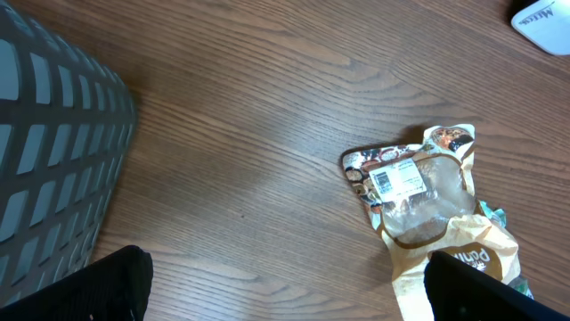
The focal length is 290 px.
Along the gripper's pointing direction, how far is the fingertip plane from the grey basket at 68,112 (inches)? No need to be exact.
The grey basket at 68,112: 4 inches.
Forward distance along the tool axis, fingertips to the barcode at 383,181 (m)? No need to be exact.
Around 0.21 metres forward.
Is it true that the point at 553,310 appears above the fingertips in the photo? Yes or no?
No.
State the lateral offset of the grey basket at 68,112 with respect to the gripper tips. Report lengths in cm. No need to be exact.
Should be 13 centimetres left.
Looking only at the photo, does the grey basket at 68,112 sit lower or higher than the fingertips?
In the photo, the grey basket at 68,112 appears higher than the fingertips.
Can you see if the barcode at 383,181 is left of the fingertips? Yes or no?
No.
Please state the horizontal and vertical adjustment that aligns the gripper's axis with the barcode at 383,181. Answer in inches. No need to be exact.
It's 4 inches right and 4 inches down in the gripper's frame.
